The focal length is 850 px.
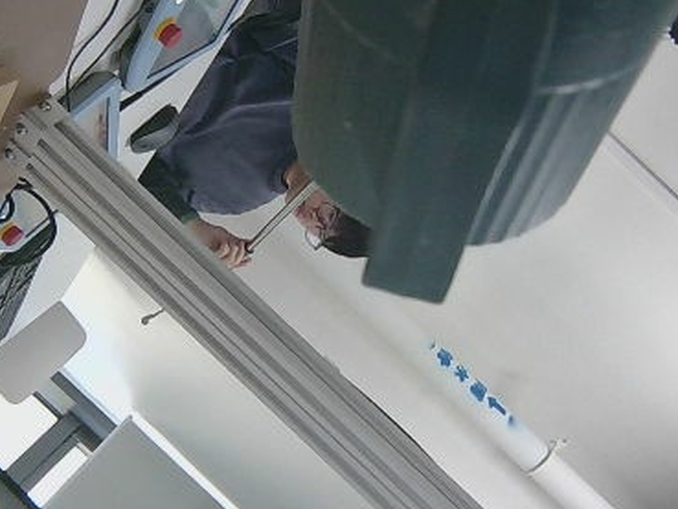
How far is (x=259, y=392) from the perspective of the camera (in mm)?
672

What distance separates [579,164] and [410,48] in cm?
6.0

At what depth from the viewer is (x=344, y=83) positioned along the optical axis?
0.580 ft

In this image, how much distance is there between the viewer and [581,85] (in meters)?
0.164

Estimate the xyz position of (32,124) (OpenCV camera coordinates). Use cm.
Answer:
(-23.5, -10.0, 64.5)

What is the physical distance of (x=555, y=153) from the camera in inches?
7.21

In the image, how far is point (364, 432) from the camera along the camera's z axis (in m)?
0.650

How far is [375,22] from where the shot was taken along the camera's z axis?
159 millimetres

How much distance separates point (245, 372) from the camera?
66.7 cm

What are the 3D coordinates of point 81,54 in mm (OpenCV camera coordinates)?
(-292, -228, 958)

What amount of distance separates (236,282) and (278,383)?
0.278 ft

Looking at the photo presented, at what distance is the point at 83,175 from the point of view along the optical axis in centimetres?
64.9

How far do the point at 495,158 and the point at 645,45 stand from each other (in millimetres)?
48

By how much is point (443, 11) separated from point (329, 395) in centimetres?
54.0

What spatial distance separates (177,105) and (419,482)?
1.024m

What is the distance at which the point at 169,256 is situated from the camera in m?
0.646

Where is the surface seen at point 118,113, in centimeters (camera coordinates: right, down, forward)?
(-29.6, -19.0, 113.6)
